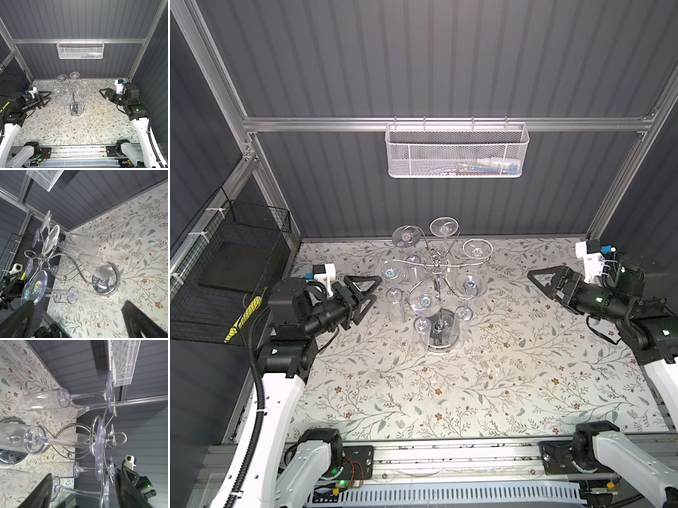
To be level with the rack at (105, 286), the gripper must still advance 259 mm.
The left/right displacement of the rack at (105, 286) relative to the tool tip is 128 mm right.
